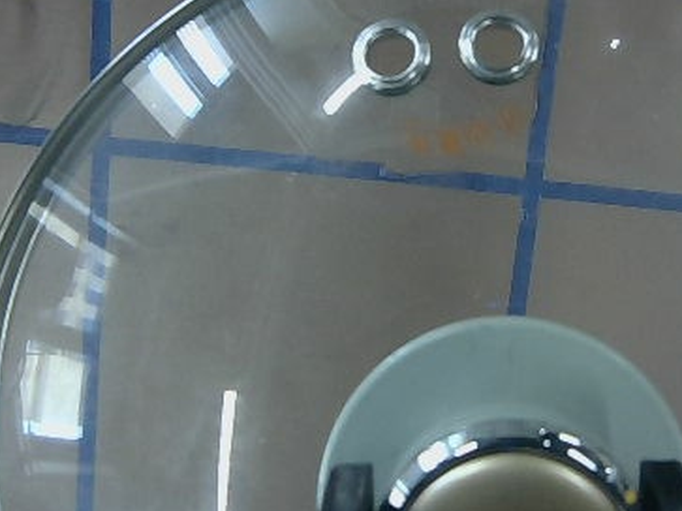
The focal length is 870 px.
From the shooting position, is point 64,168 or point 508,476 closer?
point 508,476

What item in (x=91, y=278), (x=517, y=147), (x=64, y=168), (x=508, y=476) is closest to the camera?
(x=508, y=476)

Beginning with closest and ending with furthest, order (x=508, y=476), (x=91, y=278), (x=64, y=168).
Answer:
(x=508, y=476), (x=64, y=168), (x=91, y=278)

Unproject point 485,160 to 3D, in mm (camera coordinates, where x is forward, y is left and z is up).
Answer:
(457, -77, 50)

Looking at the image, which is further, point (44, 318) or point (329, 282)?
point (329, 282)

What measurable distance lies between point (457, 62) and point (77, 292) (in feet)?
0.371

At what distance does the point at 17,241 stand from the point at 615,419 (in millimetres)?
133

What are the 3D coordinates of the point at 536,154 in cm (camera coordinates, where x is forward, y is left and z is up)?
(45.4, -10.4, 5.3)

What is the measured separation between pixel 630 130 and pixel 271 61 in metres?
0.283

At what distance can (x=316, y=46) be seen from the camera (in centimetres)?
21.9

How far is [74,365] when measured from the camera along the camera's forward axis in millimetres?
227

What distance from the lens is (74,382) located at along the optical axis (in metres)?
0.228

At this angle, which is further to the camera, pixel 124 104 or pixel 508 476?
pixel 124 104

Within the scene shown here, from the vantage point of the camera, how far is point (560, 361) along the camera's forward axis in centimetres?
15.7

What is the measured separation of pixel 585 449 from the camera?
0.137m

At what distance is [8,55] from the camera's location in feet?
1.559

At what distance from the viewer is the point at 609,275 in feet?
1.546

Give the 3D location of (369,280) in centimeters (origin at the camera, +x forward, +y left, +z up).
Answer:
(47.3, -1.5, -1.4)

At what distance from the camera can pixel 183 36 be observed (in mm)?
199

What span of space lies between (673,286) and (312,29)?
1.073ft

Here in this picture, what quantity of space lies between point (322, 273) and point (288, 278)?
2.1 centimetres

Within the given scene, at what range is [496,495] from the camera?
0.136 metres

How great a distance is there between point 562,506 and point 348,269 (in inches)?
13.25
